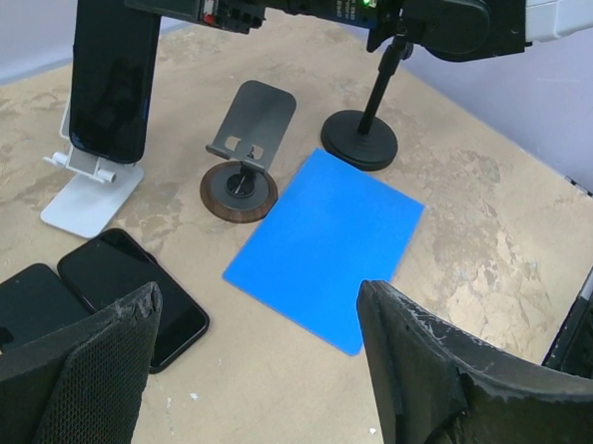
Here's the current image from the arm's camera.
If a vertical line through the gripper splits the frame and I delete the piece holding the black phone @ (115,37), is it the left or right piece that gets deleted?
left
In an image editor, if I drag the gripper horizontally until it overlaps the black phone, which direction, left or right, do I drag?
left
